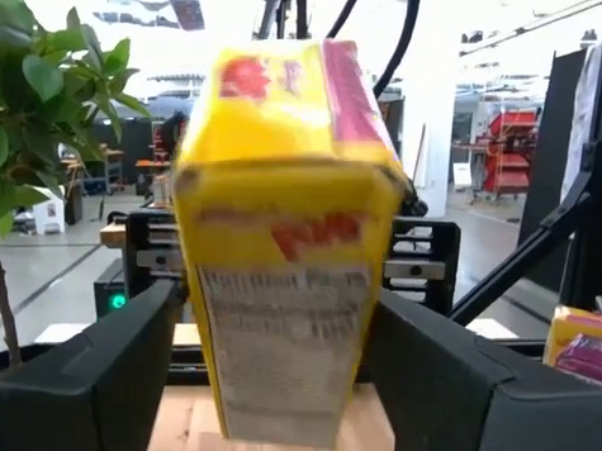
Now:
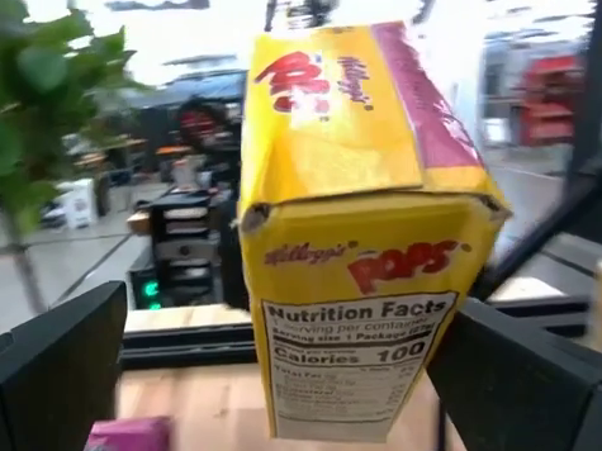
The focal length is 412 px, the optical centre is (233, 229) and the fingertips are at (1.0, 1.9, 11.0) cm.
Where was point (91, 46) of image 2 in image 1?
[91, 58]
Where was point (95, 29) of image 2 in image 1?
[101, 44]
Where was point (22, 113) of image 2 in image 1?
[12, 118]
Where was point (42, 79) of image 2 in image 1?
[42, 87]
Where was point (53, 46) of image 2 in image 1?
[54, 55]
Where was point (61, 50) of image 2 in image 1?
[61, 60]
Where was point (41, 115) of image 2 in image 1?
[34, 122]
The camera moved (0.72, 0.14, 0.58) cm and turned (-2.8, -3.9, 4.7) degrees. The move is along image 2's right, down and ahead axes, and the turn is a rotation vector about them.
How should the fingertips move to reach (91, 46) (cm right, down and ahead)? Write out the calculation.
Same point in image 1: (91, 58)
Lens distortion: small
Without the rotation = (91, 58) rotated by (2.8, 3.9, -4.7) degrees = (105, 49)
Shift in x = 105 − 91 = 14 px
Pixels from centre = 105 − 233 = -128 px
Depth = (focal length × move right − pixels from centre × move ahead) ÷ shift = (412 × 0.72 − (-128) × 0.58) ÷ 14 = (296.64 − (-74.24)) ÷ 14 = 370.88 ÷ 14 = 26.5 cm
Right of the camera = (x − centre x) × depth ÷ focal length = (91 − 233) × 26.5 ÷ 412 = -9.1 cm
Down from the camera = (y − centre y) × depth ÷ focal length = (46 − 229) × 26.5 ÷ 412 = -11.8 cm
From the fingertips = (right, down, depth) − fingertips = (-9.1, -11.8, 26.5) − (1.0, 1.9, 11.0) = (-10.1, -13.7, 15.5) cm
Between the fingers? no
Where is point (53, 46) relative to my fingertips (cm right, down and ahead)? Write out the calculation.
Same point in image 1: (54, 55)
Lens distortion: small
Without the rotation = (54, 55) rotated by (2.8, 3.9, -4.7) degrees = (69, 50)
Shift in x = 69 − 53 = 16 px
Pixels from centre = 69 − 233 = -164 px
Depth = (focal length × move right − pixels from centre × move ahead) ÷ shift = (412 × 0.72 − (-164) × 0.58) ÷ 16 = (296.64 − (-95.12)) ÷ 16 = 391.76 ÷ 16 = 24.5 cm
Right of the camera ≈ -10.8 cm
Down from the camera ≈ -11.1 cm
From the fingertips = (right, down, depth) − fingertips = (-10.8, -11.1, 24.5) − (1.0, 1.9, 11.0) = (-11.8, -13.0, 13.5) cm
Between the fingers? no
